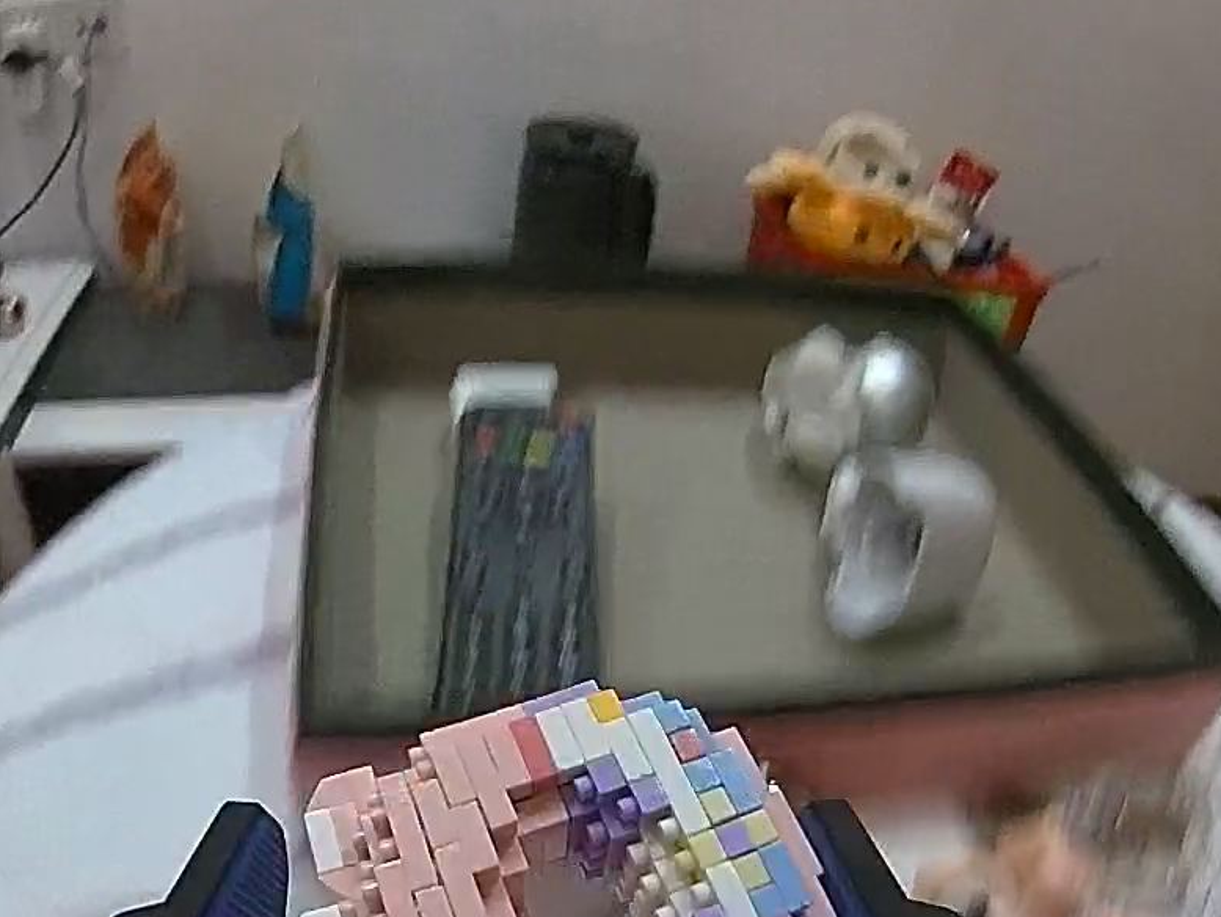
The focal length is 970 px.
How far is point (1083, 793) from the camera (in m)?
0.252
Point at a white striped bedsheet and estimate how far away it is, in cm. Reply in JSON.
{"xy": [80, 699], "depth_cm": 26.1}
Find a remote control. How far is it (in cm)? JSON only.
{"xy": [520, 542], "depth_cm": 28.7}
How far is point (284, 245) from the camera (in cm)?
98.1
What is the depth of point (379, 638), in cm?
28.8
